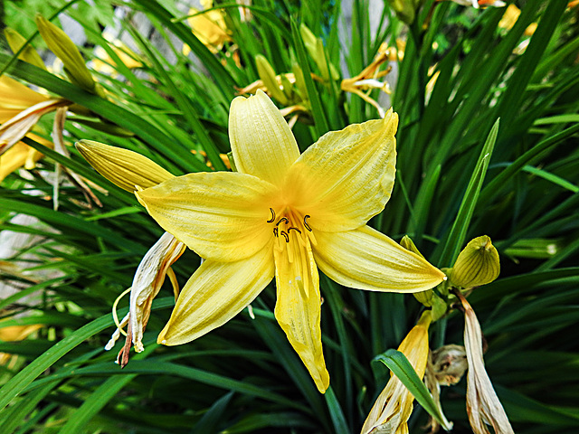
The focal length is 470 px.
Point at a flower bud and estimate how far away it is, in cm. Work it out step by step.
Pixel: (122, 165)
Edge pixels: (76, 147), (166, 180)
Size in the image = sqrt((166 - 76)^2 + (180 - 147)^2) = 96 px
Physical size ≈ 3.4 cm
Depth = focal length * physical size / size in the image = 470 * 3.4 / 96 = 16.6 cm
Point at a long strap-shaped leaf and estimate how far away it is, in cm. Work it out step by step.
Pixel: (469, 201)
Edge pixels: (445, 264), (498, 119)
Size in the image = sqrt((498 - 445)^2 + (264 - 119)^2) = 154 px
Physical size ≈ 5.8 cm
Depth = focal length * physical size / size in the image = 470 * 5.8 / 154 = 17.7 cm
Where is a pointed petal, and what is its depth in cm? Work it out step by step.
Pixel: (300, 308)
Edge pixels: (286, 249), (320, 391)
Size in the image = sqrt((320 - 286)^2 + (391 - 249)^2) = 146 px
Physical size ≈ 5.4 cm
Depth = focal length * physical size / size in the image = 470 * 5.4 / 146 = 17.4 cm
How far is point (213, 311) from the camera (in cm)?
16.4
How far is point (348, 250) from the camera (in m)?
0.18
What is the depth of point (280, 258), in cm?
18.3
